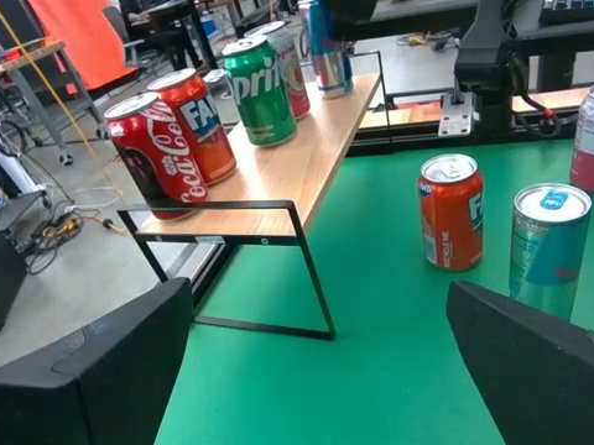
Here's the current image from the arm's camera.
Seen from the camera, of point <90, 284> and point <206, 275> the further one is point <90, 284>.
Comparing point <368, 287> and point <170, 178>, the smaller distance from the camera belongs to point <170, 178>.
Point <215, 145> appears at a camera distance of 446 mm.
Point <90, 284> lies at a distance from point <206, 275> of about 1866 mm.
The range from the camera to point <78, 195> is 3102 mm.
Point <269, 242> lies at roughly 364 mm from the camera.
